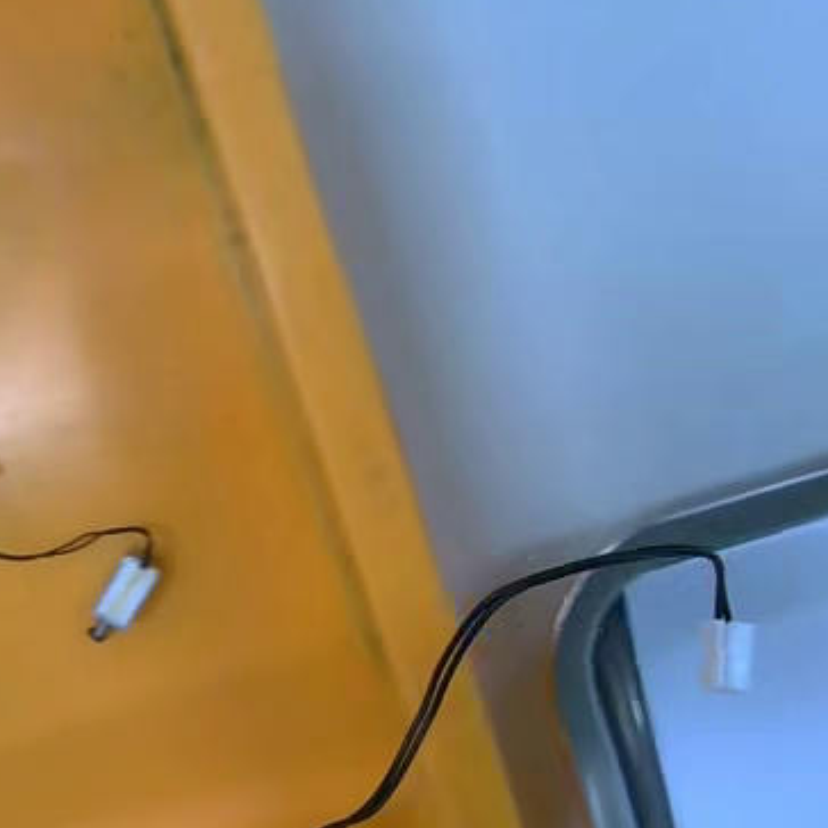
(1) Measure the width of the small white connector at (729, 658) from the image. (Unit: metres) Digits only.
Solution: 0.012
